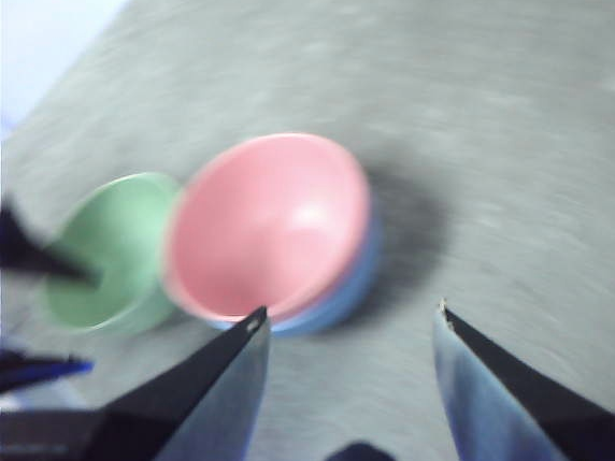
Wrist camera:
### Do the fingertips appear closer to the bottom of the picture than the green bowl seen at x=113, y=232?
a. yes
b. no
a

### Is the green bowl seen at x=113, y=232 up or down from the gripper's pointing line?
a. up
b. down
b

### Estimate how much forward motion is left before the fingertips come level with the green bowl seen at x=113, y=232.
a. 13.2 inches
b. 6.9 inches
a

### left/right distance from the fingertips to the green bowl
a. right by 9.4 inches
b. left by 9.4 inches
b

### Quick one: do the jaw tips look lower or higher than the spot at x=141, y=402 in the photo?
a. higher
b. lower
a

